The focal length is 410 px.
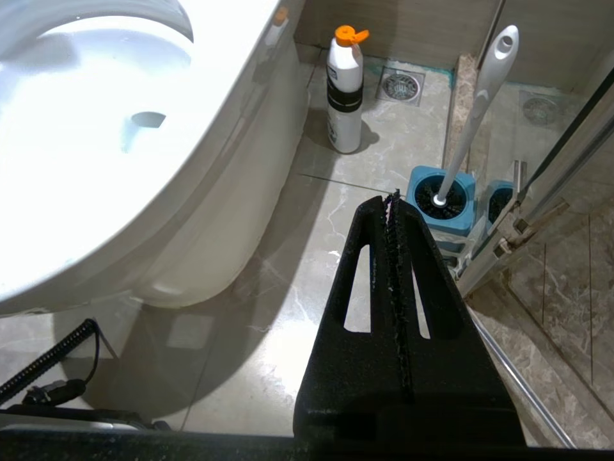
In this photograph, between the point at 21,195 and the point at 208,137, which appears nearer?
the point at 208,137

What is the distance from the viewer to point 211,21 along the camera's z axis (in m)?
0.411

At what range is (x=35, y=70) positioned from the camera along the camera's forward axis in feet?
1.743

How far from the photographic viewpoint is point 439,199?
1.811 ft

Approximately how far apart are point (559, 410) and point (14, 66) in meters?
0.817

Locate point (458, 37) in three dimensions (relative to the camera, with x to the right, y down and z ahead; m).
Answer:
(0.304, -0.388, 0.801)

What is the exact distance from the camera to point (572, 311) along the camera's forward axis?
0.604 m

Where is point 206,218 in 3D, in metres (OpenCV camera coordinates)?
(-0.128, -0.015, 0.540)

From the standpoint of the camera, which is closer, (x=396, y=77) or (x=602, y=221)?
(x=602, y=221)

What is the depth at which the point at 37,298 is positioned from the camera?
1.140 ft

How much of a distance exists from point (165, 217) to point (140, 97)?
28.6 cm

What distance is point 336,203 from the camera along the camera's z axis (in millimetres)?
754

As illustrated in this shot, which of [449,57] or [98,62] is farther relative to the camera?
[449,57]

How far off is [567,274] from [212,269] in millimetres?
563

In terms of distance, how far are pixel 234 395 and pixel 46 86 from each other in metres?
0.494

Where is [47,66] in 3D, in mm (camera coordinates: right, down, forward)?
(-321, -203, 540)

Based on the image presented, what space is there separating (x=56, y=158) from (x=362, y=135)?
0.506m

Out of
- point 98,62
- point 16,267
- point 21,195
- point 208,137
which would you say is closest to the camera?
point 16,267

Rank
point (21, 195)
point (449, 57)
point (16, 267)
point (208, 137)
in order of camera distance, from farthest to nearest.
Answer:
point (449, 57), point (21, 195), point (208, 137), point (16, 267)

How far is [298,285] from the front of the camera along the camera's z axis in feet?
2.320

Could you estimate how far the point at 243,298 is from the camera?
710 mm

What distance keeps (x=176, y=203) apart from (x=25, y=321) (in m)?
0.534

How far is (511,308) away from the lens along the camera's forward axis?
60.4cm
